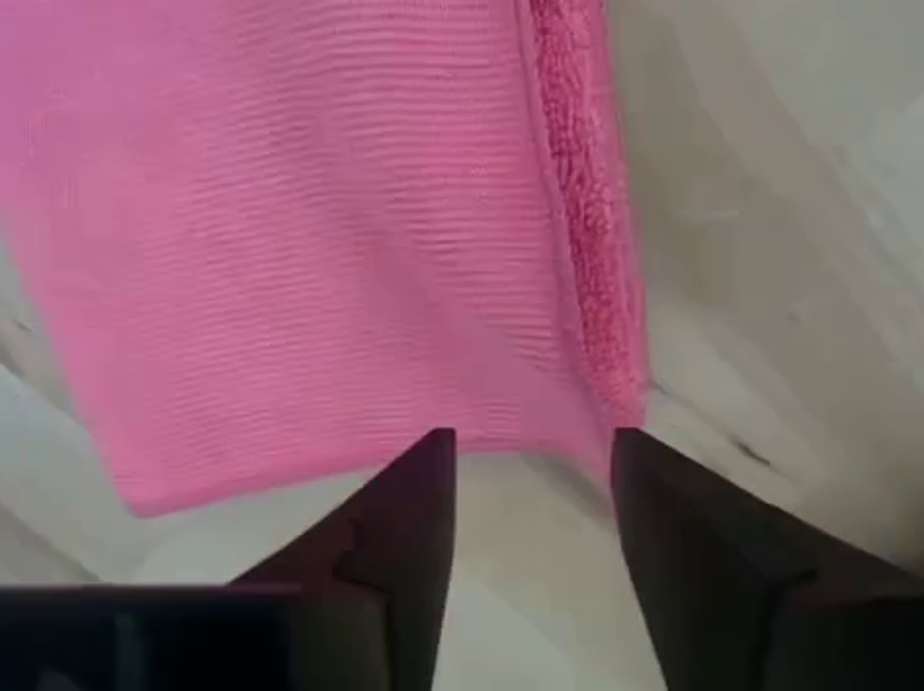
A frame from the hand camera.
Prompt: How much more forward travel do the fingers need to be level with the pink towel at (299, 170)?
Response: 0.052 meters

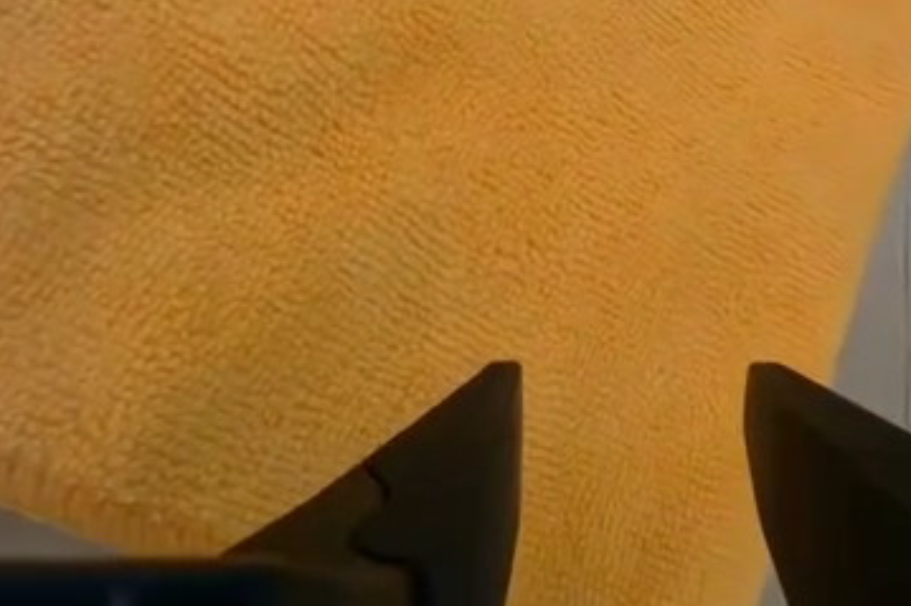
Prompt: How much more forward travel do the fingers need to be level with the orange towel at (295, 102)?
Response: 0.029 meters

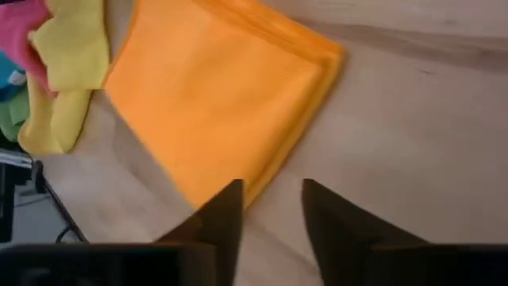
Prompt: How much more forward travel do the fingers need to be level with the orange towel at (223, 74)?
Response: 0.093 meters

